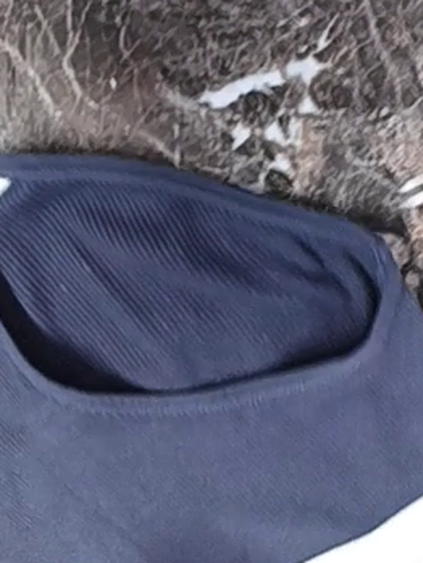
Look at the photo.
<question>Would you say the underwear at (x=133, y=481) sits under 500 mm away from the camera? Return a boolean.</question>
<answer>True</answer>
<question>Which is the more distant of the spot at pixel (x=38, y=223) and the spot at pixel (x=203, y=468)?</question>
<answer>The spot at pixel (x=203, y=468)</answer>
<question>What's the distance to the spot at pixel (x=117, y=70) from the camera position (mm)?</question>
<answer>~163 mm</answer>
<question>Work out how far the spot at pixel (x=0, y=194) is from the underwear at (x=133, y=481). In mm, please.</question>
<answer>~118 mm</answer>
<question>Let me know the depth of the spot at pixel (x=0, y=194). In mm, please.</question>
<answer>~173 mm</answer>
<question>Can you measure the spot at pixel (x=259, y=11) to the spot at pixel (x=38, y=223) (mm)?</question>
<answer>~98 mm</answer>
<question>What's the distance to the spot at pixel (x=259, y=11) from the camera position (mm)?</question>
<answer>~158 mm</answer>
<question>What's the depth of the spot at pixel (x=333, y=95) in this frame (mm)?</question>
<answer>~166 mm</answer>
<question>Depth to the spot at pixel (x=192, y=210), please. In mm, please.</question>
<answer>~175 mm</answer>
